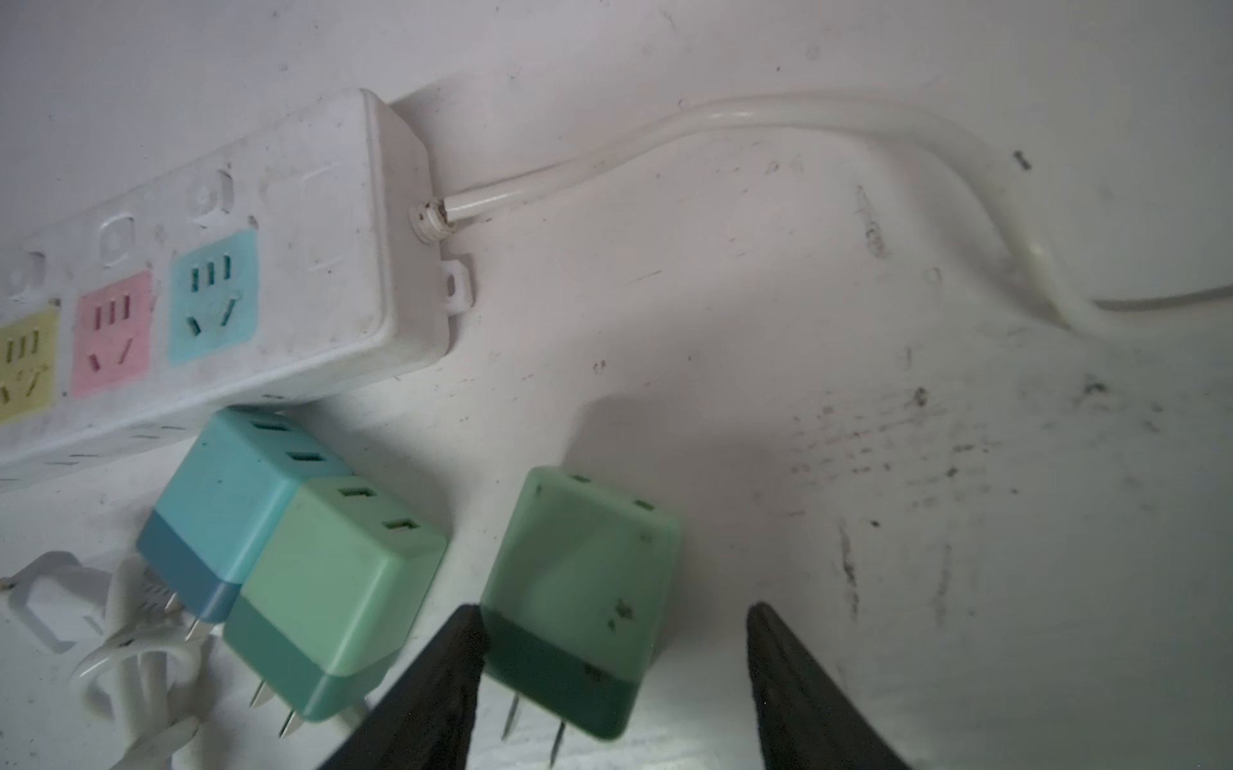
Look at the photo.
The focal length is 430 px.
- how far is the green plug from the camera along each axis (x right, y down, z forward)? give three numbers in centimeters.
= (-0.8, 3.9, 10.2)
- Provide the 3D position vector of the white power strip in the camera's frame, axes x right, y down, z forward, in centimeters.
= (-12.5, -2.2, 13.1)
